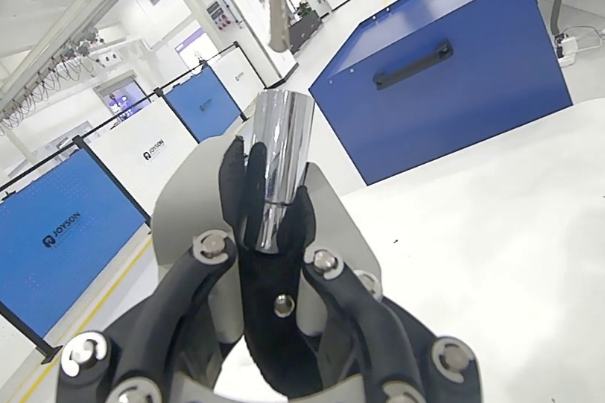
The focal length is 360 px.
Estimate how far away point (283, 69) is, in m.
6.476
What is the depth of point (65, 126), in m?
5.886
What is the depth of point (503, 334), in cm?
32.9
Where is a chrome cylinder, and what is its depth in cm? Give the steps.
Position in the image: (284, 114)
Endpoints: (265, 252), (286, 90)
Size in pixels = √((286 − 265)² + (252 − 90)²) = 163 px
True size ≈ 5.3 cm
Distance from the camera = focal length × true size ÷ size in pixels = 360 × 5.3 ÷ 163 = 11.7 cm
